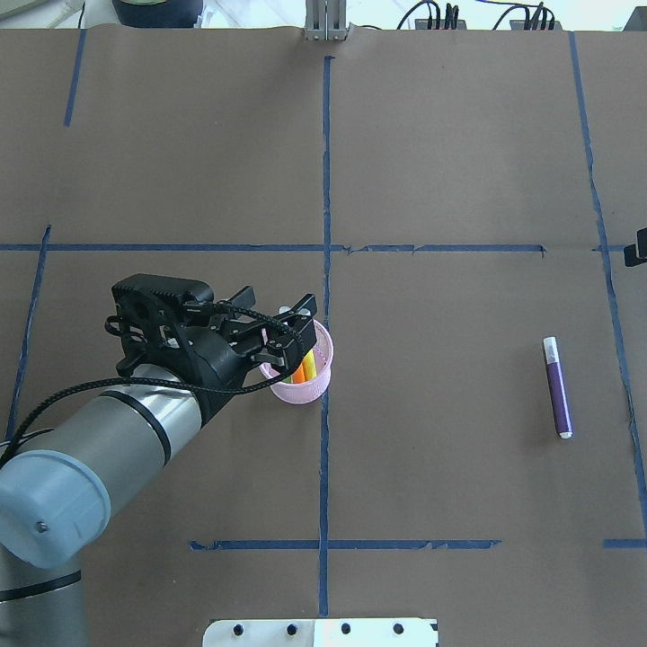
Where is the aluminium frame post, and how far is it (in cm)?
(323, 20), 99.2 cm
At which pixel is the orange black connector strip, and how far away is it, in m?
(429, 23), 1.130 m
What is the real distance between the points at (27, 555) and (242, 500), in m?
0.359
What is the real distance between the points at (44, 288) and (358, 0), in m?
0.791
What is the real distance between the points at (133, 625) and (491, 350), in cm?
55.6
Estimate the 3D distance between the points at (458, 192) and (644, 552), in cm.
53.7
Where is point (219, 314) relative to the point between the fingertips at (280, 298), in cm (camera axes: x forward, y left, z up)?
-5.2, 5.4, -1.8
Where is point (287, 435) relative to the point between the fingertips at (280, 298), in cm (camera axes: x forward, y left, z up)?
14.3, 0.6, -16.9
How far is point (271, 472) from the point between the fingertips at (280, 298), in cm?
24.9
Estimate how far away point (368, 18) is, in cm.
118.9
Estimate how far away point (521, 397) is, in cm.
82.4
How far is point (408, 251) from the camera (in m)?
0.898
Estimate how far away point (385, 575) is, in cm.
74.2
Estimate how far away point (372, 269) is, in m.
0.890
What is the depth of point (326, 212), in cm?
92.2
